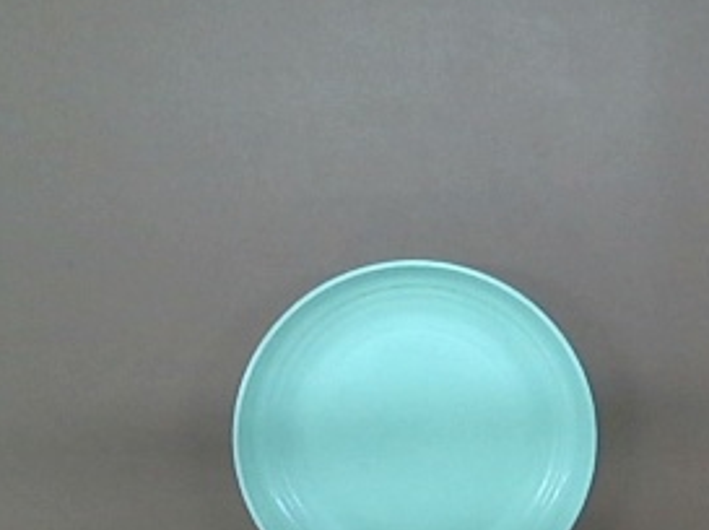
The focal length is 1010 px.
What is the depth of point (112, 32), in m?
0.533
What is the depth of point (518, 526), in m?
0.573
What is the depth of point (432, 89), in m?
0.542
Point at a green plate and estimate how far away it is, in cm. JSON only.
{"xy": [416, 437], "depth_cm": 57.2}
